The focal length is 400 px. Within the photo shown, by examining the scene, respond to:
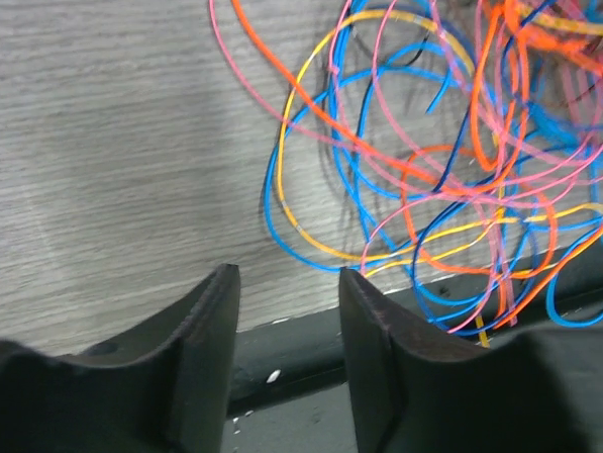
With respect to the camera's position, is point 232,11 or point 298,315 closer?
point 232,11

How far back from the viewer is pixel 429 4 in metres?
0.170

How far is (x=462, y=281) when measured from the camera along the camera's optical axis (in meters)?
0.212

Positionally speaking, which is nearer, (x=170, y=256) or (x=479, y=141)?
(x=170, y=256)

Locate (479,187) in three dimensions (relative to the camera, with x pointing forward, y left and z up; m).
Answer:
(0.182, -0.081, 0.018)

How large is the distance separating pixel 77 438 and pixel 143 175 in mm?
121

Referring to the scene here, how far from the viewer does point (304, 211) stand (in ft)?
0.576

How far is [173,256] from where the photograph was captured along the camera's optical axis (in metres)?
0.163

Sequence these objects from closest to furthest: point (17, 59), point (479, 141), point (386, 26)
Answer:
point (17, 59)
point (386, 26)
point (479, 141)

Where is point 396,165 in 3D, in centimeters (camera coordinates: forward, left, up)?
(17.1, -4.1, 2.6)

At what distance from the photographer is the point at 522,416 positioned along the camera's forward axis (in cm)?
3.9

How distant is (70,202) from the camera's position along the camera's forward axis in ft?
0.485

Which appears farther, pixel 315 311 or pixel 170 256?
pixel 315 311

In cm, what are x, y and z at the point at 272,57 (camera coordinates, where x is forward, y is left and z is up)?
(15.6, 1.2, 6.6)

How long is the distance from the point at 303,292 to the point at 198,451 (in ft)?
0.324

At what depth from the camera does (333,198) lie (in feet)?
0.585

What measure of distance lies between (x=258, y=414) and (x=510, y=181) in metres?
0.168

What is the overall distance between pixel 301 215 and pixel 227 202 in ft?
0.108

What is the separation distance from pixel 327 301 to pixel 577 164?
0.151m

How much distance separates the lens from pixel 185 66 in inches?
5.90

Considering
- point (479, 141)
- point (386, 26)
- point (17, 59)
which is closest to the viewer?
point (17, 59)

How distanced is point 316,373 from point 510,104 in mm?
165

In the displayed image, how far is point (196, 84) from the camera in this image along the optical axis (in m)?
0.152
